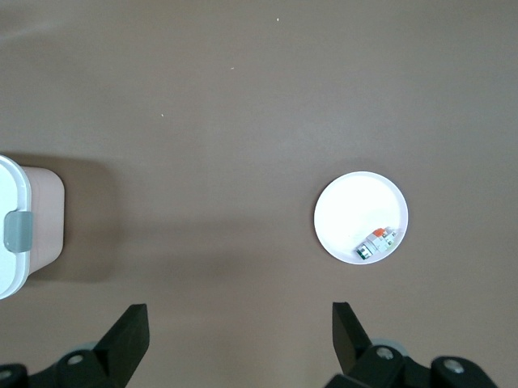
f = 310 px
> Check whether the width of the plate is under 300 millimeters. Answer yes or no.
yes
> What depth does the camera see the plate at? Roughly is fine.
627 millimeters
